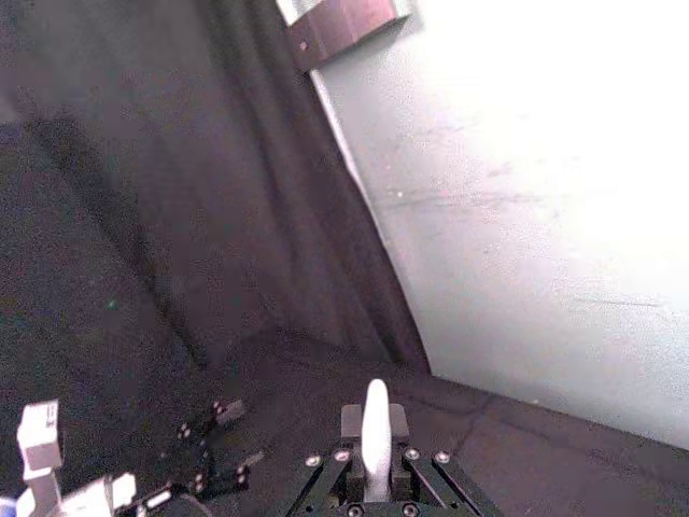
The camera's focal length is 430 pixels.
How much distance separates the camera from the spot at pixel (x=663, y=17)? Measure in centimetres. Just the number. 47.9
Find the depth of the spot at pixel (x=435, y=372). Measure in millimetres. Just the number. 1111
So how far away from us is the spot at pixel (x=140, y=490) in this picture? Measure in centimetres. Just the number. 43.2
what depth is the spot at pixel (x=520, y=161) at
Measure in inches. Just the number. 26.6
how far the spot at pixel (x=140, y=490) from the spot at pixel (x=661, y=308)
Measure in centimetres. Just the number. 73.7
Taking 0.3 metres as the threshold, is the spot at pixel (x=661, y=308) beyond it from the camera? yes
